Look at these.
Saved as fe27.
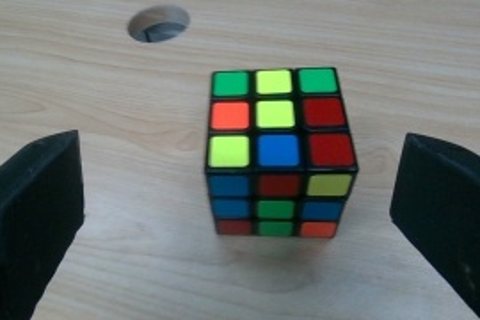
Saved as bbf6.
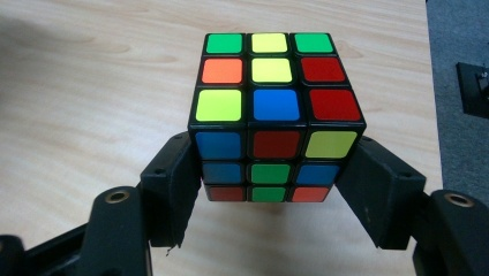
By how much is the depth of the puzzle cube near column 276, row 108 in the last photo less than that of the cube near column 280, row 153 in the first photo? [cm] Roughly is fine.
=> 7cm
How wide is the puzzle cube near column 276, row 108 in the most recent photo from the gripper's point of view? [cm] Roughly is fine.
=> 5cm
